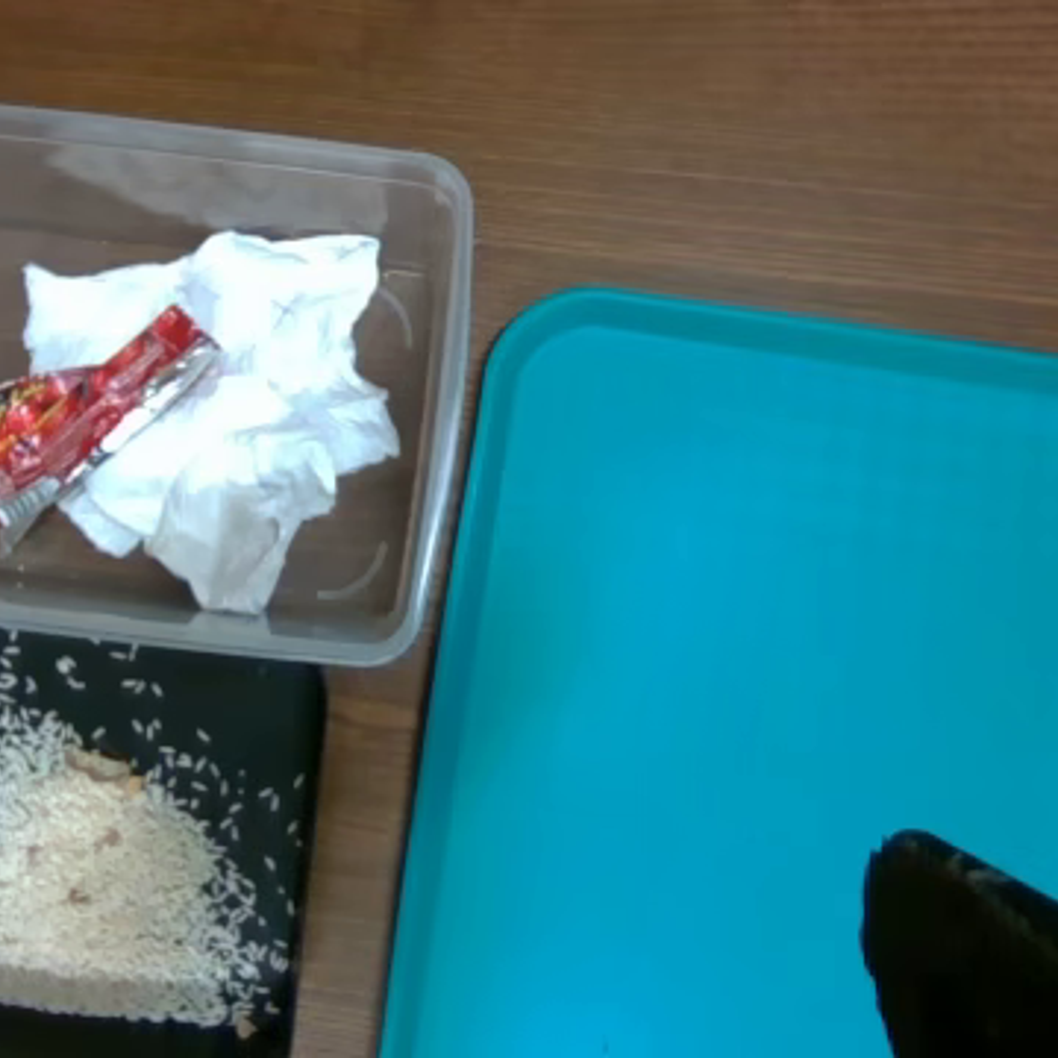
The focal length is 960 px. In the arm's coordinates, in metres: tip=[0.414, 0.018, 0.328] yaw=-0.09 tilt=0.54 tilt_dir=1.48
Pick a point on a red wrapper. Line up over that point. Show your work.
Red wrapper: at (16, 439)
Going straight down, the gripper lands at: (413, 669)
Gap right in the image ≈ -0.171 m
Gap up in the image ≈ 0.099 m
Image right, in the arm's axes = (cos(yaw), sin(yaw)) = (cos(-0.09), sin(-0.09)) = (0.996, -0.090)
Image up, in the arm's axes = (-sin(yaw), cos(yaw)) = (0.090, 0.996)
Move = gap right * image right + gap up * image up = -0.171 * (0.996, -0.090) + 0.099 * (0.090, 0.996) = (-0.161, 0.114) m
New position = tip + move = (0.414, 0.018) + (-0.161, 0.114) = (0.253, 0.132) m
Length of the move = sqrt((-0.161)^2 + 0.114^2) = 0.197 m
Lined up before the move (within 0.02 m)? 0.197 >= 0.02, so no
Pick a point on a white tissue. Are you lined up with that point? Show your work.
White tissue: at (213, 486)
Going straight down, the gripper lands at: (413, 669)
Gap right in the image ≈ -0.086 m
Gap up in the image ≈ 0.080 m
Image right, in the arm's axes = (cos(yaw), sin(yaw)) = (cos(-0.09), sin(-0.09)) = (0.996, -0.090)
Image up, in the arm's axes = (-sin(yaw), cos(yaw)) = (0.090, 0.996)
Move = gap right * image right + gap up * image up = -0.086 * (0.996, -0.090) + 0.080 * (0.090, 0.996) = (-0.078, 0.087) m
New position = tip + move = (0.414, 0.018) + (-0.078, 0.087) = (0.336, 0.105) m
Length of the move = sqrt((-0.078)^2 + 0.087^2) = 0.117 m
Lined up (within 0.02 m)? 0.117 >= 0.02, so no
